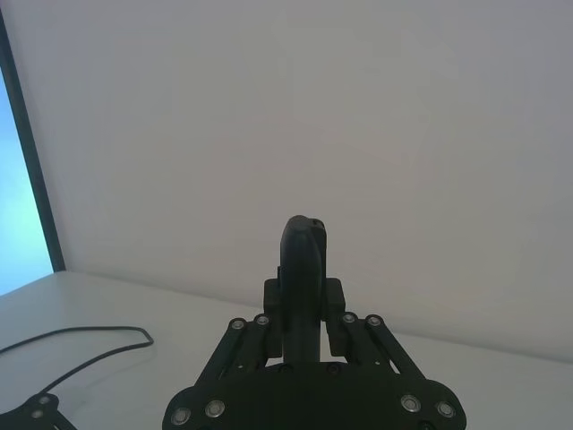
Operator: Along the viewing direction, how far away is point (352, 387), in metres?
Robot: 0.105
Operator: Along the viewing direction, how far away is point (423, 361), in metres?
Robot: 0.437
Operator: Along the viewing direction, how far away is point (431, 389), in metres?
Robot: 0.103
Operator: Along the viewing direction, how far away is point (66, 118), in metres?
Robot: 0.629
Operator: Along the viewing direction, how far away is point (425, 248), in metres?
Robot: 0.478
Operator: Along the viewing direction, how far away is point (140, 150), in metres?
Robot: 0.594
